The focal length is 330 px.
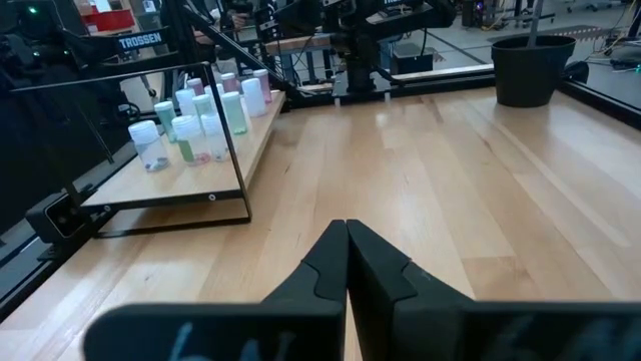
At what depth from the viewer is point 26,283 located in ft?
1.08

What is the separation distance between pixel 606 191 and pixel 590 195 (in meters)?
0.02

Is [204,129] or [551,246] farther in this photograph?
[204,129]

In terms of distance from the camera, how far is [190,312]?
3.3cm

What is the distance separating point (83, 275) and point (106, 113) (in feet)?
1.95

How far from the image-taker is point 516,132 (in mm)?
474

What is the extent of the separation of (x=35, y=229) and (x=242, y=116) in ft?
0.96

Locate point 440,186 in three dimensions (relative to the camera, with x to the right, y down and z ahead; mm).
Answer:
(138, 7, 380)

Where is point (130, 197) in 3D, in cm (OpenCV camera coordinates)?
(-22.8, 2.0, 37.5)

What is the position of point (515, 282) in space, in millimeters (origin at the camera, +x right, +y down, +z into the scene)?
(150, 80, 248)

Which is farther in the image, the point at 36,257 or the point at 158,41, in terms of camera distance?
the point at 158,41

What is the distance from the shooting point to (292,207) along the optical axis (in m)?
0.39

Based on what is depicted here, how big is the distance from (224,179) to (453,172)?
0.28 m

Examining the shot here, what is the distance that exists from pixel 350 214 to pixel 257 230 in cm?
10.4

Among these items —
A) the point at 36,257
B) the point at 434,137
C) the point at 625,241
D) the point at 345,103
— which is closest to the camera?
the point at 625,241

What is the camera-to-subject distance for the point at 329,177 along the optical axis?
43.7cm

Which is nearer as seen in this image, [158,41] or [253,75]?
[253,75]

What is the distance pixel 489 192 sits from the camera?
356 mm

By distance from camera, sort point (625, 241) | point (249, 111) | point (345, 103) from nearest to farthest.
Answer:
point (625, 241), point (249, 111), point (345, 103)

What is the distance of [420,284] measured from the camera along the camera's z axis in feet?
0.20

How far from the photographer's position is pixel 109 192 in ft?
1.29

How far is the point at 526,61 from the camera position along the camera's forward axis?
51.1cm

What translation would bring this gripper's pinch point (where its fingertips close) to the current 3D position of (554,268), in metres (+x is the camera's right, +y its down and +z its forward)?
(0.174, 0.052, 0.145)

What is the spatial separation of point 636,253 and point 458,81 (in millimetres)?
509

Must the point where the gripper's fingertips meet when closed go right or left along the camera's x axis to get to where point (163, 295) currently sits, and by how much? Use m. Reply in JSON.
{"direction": "left", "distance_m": 0.157}

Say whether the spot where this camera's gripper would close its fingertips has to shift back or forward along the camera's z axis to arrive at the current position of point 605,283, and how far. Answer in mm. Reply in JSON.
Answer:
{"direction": "forward", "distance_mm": 127}

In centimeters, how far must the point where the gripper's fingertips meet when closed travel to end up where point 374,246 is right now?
2.8
